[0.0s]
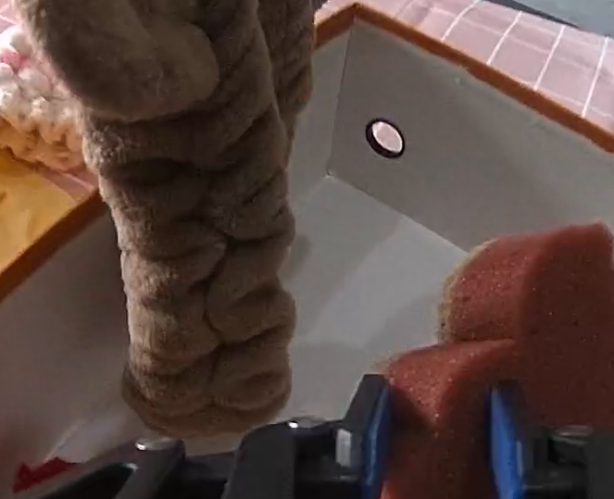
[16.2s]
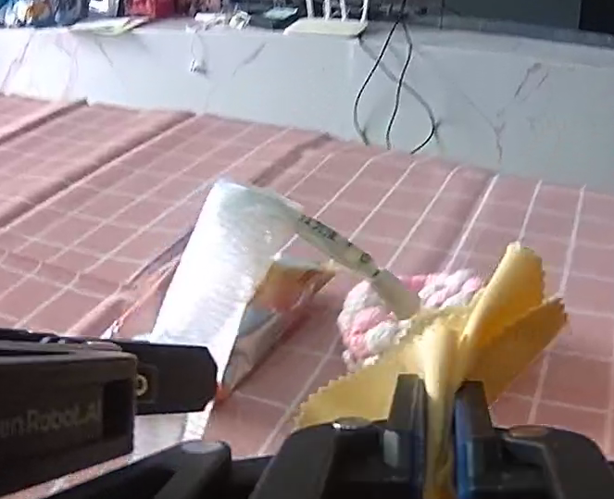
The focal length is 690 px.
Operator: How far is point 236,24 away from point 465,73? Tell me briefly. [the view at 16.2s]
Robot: 64.0 centimeters
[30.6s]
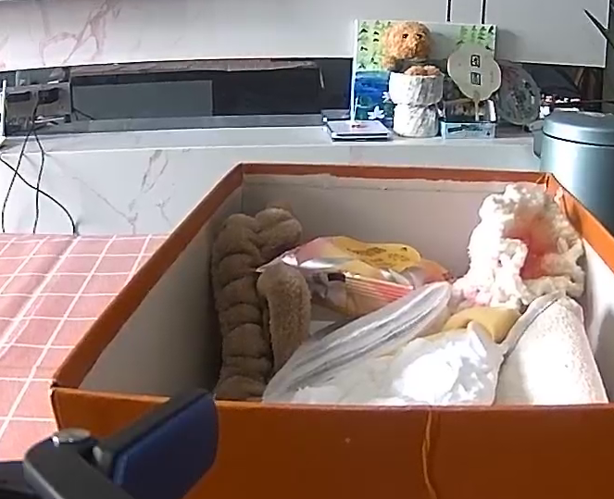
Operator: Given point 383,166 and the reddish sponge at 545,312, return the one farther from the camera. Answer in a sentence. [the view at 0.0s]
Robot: Point 383,166 lies farther out.
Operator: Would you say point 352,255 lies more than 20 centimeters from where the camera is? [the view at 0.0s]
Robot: Yep
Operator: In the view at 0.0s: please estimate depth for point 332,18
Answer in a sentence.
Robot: The camera is 28.3 centimeters from point 332,18.
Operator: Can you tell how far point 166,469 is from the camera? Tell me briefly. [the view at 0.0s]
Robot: Roughly 9.4 centimeters.
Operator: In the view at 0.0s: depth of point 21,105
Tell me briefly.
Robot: About 34.0 centimeters from the camera.
